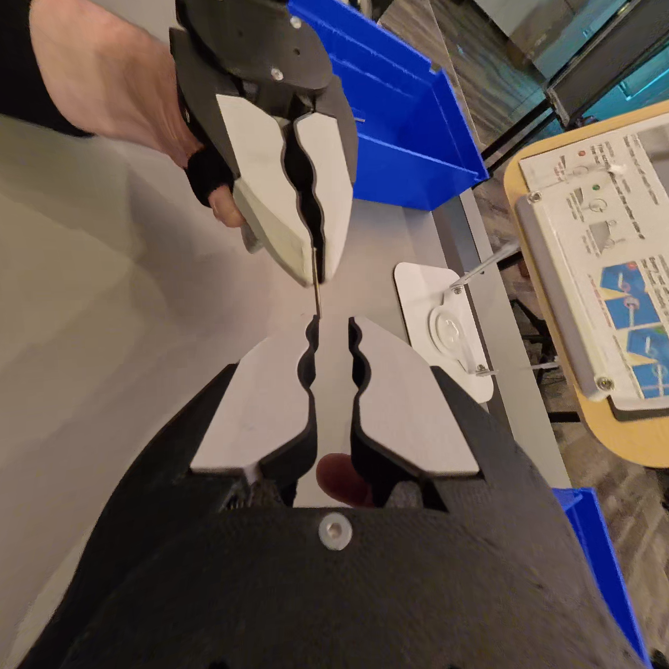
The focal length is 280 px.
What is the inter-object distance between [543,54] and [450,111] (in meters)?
6.623

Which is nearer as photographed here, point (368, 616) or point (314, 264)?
point (368, 616)

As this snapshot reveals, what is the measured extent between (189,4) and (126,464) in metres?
0.264

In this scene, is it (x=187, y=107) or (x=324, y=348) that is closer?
(x=187, y=107)

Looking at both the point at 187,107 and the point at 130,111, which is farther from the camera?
the point at 130,111

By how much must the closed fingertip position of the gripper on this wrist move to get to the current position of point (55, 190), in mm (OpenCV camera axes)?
(-222, -107, 78)

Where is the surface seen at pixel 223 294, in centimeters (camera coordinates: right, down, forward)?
(-10.7, -3.9, 27.2)

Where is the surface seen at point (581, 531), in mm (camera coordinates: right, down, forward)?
(298, 238, 339)

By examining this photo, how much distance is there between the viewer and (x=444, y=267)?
0.491 metres

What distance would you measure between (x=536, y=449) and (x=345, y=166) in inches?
21.93

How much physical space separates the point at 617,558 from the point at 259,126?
3.324m

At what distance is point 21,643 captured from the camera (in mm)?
156

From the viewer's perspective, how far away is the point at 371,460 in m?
0.072

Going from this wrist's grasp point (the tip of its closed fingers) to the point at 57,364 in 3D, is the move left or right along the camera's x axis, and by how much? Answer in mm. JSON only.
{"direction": "left", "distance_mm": 193}

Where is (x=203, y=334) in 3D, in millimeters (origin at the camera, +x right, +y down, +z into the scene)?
(-117, 0, 252)

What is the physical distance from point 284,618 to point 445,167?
1.512ft

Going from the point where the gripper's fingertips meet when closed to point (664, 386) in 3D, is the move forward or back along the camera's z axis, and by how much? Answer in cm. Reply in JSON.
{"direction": "forward", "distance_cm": 10.3}

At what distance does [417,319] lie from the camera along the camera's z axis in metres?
0.408

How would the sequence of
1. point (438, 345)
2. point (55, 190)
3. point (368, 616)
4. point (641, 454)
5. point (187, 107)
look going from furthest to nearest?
point (438, 345)
point (641, 454)
point (55, 190)
point (187, 107)
point (368, 616)

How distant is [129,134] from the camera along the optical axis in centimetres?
20.1

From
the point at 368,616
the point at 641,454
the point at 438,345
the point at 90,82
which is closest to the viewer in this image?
the point at 368,616

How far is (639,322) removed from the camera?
26.1 cm

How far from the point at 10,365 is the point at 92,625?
229 mm

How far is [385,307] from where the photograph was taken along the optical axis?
385 mm

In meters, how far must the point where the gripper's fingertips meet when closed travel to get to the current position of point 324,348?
0.172

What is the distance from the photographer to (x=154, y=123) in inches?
7.07

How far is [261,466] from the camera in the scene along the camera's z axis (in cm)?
6.5
